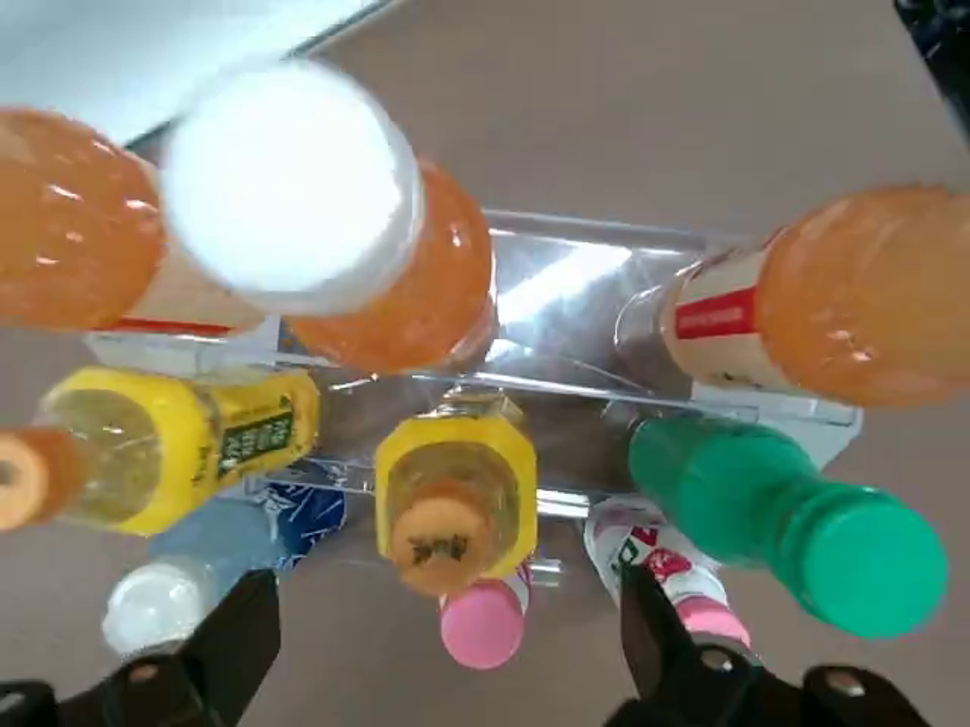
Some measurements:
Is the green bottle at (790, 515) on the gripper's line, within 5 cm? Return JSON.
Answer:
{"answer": false}
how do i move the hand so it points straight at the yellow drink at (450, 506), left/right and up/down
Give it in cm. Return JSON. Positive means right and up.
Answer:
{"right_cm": -0.2, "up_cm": 1.4}
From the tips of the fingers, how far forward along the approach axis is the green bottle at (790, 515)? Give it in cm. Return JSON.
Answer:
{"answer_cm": 3.6}
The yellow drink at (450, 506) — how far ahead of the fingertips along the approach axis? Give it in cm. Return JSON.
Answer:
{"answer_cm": 1.2}
